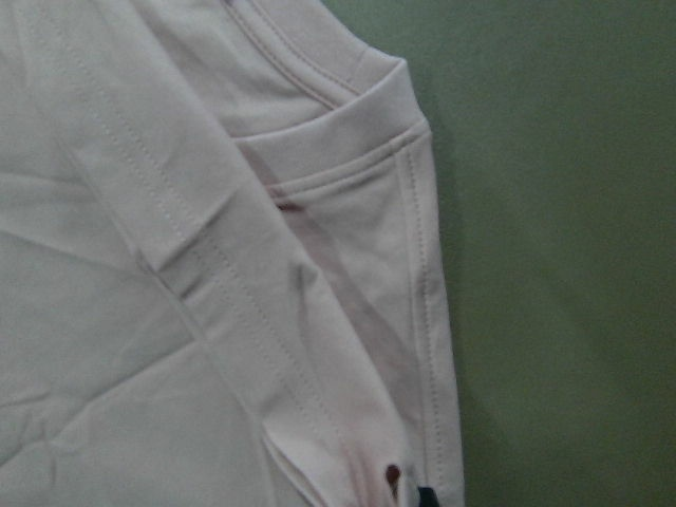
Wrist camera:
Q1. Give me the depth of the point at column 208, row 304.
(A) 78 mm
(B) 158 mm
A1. B

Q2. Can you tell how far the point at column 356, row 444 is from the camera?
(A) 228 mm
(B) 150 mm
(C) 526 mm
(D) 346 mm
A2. B

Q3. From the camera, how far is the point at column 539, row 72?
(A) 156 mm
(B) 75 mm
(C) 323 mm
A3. A

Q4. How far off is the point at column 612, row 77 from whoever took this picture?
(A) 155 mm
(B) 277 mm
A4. A

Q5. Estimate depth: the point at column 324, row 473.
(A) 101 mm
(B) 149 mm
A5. B

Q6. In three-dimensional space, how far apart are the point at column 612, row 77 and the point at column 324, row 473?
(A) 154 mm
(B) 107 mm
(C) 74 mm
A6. A

